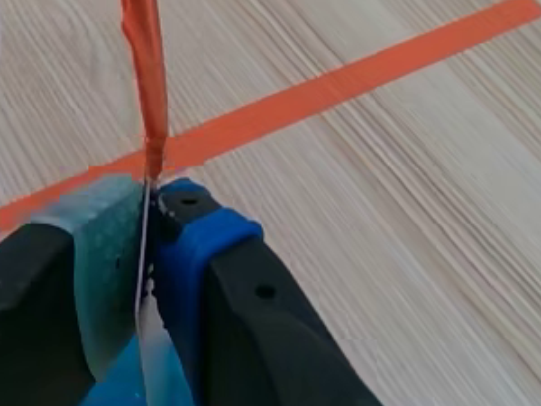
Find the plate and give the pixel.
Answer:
(152, 359)

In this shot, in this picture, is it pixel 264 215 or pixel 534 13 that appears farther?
pixel 534 13

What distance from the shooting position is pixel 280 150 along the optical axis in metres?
0.34

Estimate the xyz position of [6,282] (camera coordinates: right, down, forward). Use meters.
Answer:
(-0.033, 0.010, 0.086)

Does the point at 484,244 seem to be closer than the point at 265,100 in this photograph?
Yes

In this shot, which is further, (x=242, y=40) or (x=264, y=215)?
(x=242, y=40)

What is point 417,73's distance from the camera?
379 mm

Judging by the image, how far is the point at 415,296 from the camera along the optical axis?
0.31 metres

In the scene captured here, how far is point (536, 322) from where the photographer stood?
1.016ft

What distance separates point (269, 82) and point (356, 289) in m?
0.12

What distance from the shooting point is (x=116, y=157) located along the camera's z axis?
320mm

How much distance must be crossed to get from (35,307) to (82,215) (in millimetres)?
20

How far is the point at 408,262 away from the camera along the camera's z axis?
31.5 cm

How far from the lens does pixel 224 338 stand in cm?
9.2

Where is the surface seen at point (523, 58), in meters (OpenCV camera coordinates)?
(0.139, -0.080, 0.398)

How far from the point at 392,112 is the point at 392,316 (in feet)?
0.37

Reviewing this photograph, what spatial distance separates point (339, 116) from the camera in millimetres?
355

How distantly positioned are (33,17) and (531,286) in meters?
0.28
